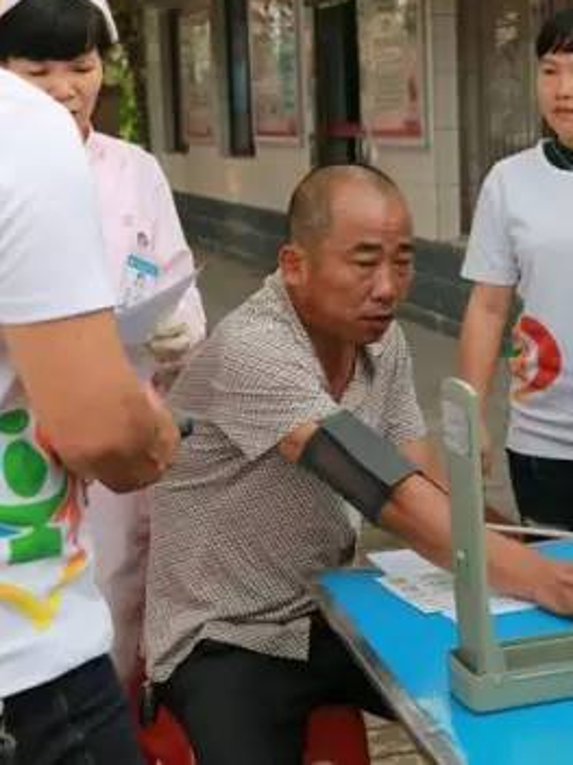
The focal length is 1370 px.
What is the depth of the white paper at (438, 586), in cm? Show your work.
Endpoints: (366, 554), (502, 615)
True size ≈ 22.2 cm
Size in pixels = √((502 - 366)² + (615 - 554)²) = 149 px
Depth = focal length × true size / size in pixels = 1370 × 22.2 / 149 = 204.1 cm
